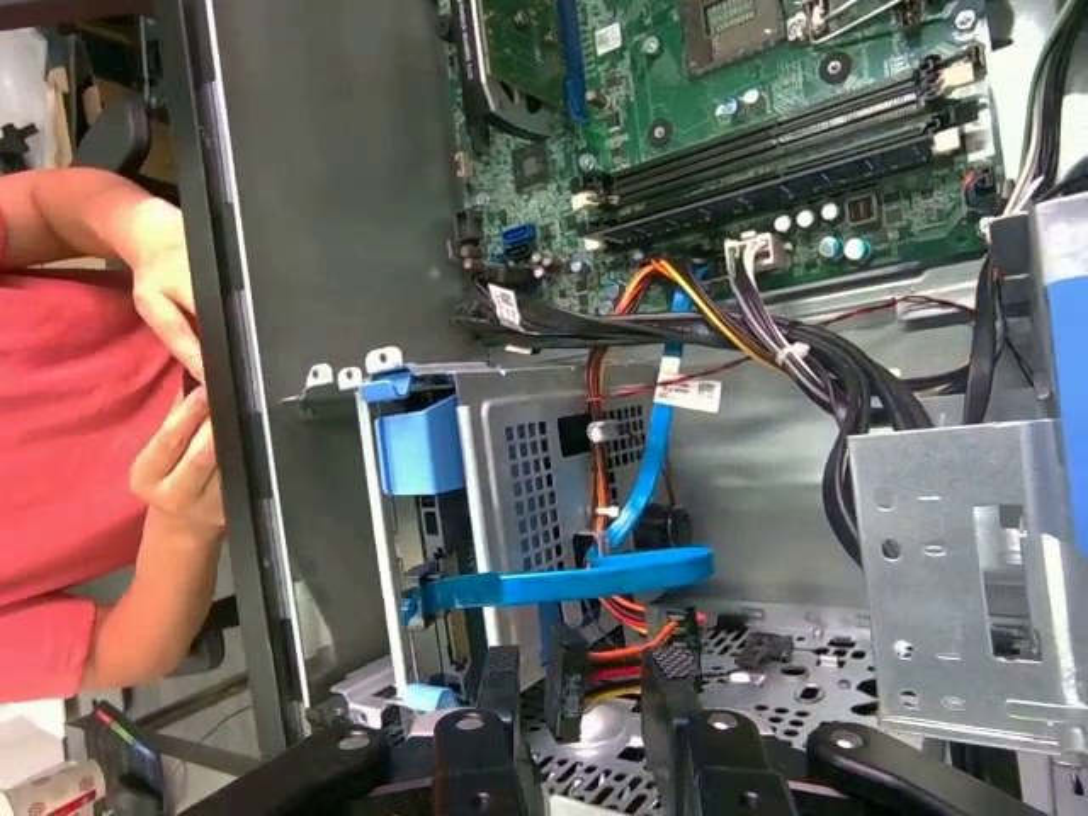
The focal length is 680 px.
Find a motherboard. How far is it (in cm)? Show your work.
Position in the image: (633, 131)
Edges: (456, 157), (998, 157)
Span in the image = 998 - 456 = 542 px
Actual span ≈ 25.0 cm
Depth = focal length · actual span / span in the image = 680 · 25.0 / 542 = 31.4 cm
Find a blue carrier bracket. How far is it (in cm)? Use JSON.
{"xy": [655, 570], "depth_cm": 17.7}
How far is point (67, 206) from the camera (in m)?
0.629
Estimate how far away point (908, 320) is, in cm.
26.2
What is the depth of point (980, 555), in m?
0.124
